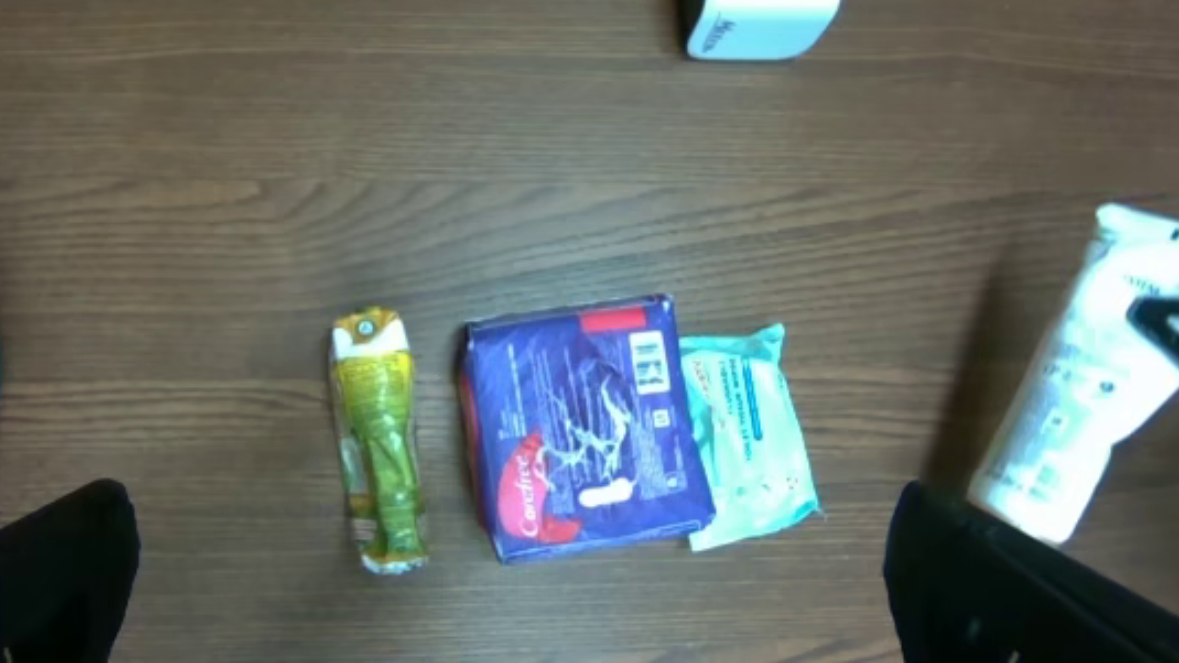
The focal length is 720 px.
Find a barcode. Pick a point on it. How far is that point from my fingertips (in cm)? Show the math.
Where the fingertips would meet: at (492, 522), depth ≈ 9.5 cm
Barcode: at (644, 342), depth ≈ 39.6 cm
Forward = object depth - fingertip depth = 39.6 - 9.5 = 30.1 cm
Right of the fingertips ≈ 8.1 cm
Down from the fingertips ≈ 0.7 cm
Straight-line distance = √(forward² + right² + down²) = √(30.1² + 8.1² + 0.7²) = 31.2 cm
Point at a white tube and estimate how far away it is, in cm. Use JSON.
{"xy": [1100, 377], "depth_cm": 38.5}
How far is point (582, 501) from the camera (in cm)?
37.4
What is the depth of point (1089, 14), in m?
0.538
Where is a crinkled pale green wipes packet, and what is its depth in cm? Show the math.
Position in the image: (748, 435)
Edges: (728, 338), (756, 534)
Size in pixels = √((756 - 728)² + (534 - 338)²) = 198 px
Physical size ≈ 11.5 cm
Depth = focal length × physical size / size in pixels = 720 × 11.5 / 198 = 41.8 cm
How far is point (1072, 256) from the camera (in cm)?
49.6
